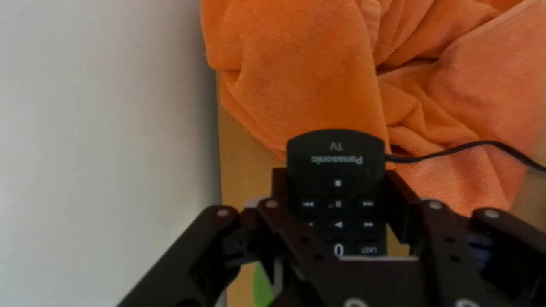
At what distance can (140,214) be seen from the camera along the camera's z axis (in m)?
0.30

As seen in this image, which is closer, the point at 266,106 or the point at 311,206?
the point at 311,206

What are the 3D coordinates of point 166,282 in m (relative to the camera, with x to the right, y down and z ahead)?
(-0.029, 0.034, 0.084)

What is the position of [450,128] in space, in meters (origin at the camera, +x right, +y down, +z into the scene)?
(0.139, -0.021, 0.248)

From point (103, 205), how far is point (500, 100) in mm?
342

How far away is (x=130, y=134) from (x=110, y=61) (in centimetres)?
7.4

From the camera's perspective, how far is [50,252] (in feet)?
0.78

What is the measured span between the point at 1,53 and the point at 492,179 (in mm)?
376

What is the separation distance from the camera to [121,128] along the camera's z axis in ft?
0.99

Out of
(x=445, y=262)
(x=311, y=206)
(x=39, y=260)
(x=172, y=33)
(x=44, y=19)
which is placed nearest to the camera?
(x=445, y=262)

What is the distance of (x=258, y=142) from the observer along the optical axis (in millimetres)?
364

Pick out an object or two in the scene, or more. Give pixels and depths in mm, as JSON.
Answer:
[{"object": "Panasonic lettering", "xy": [336, 160], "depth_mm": 149}, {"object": "remote", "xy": [337, 193], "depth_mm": 147}]

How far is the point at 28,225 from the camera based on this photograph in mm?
231

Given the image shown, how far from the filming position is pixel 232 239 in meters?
0.11

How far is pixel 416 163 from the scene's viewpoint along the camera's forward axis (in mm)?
226

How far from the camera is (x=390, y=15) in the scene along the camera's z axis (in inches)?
9.54

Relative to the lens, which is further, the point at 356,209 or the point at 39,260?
the point at 39,260

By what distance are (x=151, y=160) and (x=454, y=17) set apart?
0.996 ft
